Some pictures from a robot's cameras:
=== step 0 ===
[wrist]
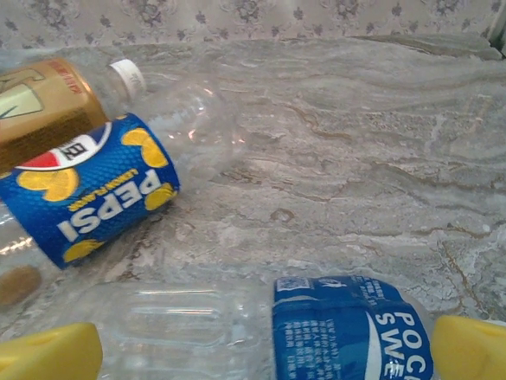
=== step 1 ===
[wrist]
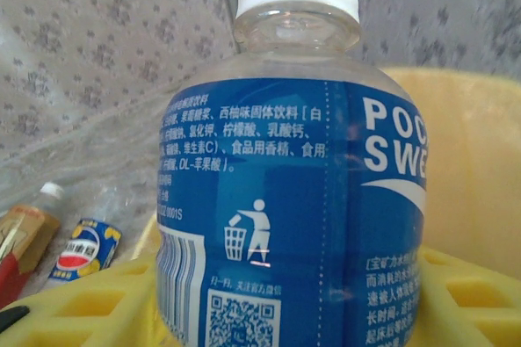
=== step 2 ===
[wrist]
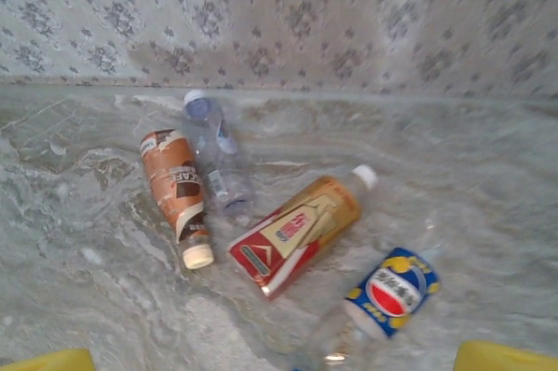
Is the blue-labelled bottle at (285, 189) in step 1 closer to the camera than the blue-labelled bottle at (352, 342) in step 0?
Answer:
Yep
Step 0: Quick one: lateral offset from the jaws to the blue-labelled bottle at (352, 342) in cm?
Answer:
Right: 2.7 cm
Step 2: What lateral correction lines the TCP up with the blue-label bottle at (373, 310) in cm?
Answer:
Right: 9.2 cm
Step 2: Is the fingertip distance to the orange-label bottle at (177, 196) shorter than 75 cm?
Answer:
Yep
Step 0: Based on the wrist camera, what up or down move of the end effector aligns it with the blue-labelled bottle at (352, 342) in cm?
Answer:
Down: 0.9 cm
